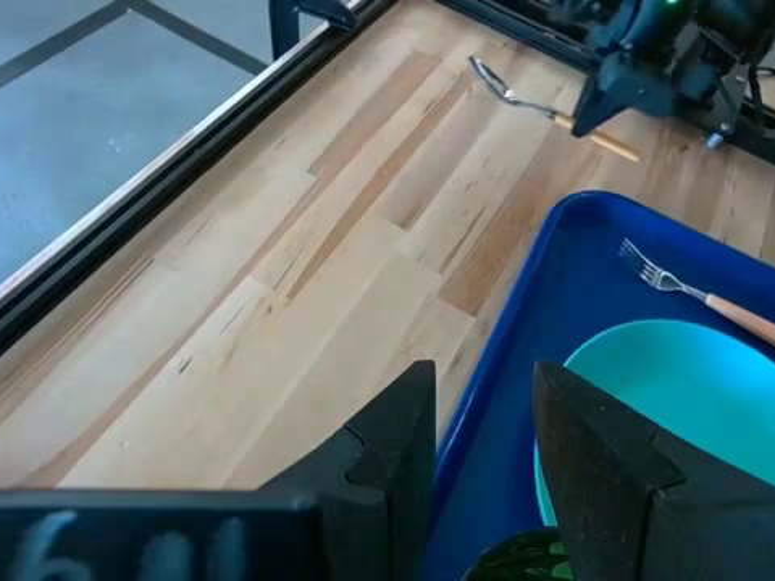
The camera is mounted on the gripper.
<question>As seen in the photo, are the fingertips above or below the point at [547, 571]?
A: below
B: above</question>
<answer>B</answer>
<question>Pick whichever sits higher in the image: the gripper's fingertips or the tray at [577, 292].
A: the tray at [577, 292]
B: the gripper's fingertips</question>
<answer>A</answer>
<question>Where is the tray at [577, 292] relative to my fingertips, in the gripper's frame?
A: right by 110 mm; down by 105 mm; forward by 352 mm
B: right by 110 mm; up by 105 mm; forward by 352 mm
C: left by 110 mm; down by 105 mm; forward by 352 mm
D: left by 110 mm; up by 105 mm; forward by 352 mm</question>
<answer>A</answer>
